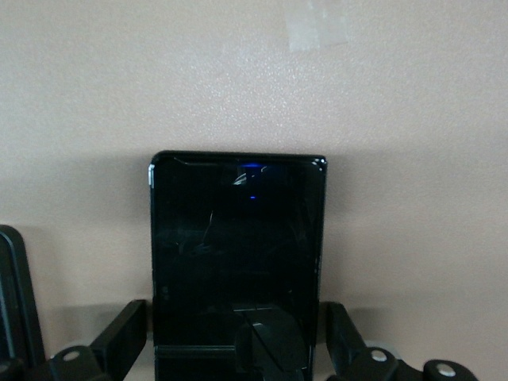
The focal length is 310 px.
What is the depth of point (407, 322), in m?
0.147
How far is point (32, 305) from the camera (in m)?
0.140
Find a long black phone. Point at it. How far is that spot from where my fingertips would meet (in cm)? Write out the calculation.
Where the fingertips would meet: at (237, 310), depth ≈ 16.4 cm
Long black phone: at (238, 254), depth ≈ 12.7 cm
Forward = object depth - fingertip depth = 12.7 - 16.4 = -3.7 cm
Right of the fingertips ≈ 0.3 cm
Down from the fingertips ≈ -3.7 cm
Distance = √(forward² + right² + down²) = √((-3.7)² + 0.3² + (-3.7)²) = 5.2 cm
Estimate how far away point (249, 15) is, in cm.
12.2
